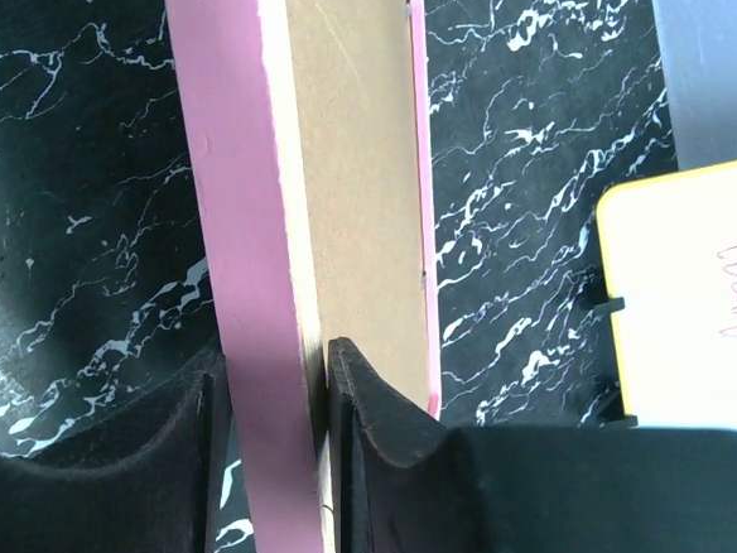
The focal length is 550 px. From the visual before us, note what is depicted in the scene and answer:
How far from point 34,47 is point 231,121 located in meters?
0.251

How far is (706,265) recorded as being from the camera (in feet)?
1.830

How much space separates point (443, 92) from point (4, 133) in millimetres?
314

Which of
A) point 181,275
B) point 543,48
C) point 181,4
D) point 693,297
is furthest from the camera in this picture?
point 693,297

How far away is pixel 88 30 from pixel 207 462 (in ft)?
0.955

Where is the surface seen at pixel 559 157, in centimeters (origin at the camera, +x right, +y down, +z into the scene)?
(17.9, -11.3, 54.1)

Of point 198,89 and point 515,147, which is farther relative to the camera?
point 515,147

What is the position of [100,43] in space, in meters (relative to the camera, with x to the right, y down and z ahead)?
(-0.152, -0.132, 0.295)

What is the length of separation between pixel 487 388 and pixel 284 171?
1.559 ft

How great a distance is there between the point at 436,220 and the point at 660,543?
44.1 centimetres

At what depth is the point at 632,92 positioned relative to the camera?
1.920ft

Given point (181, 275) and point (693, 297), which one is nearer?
point (181, 275)

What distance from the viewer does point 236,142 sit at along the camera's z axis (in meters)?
0.104

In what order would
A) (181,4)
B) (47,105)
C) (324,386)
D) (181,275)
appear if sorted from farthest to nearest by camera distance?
(181,275) → (47,105) → (324,386) → (181,4)

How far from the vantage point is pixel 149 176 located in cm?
32.5

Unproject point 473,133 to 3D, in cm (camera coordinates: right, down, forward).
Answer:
(8.7, -12.0, 47.2)

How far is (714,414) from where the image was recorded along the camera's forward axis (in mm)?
620

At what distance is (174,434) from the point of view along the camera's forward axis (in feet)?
0.254

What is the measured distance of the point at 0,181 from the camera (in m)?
0.278

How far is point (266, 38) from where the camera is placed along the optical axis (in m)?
0.099

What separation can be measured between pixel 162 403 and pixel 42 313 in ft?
0.866

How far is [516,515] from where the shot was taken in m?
0.032
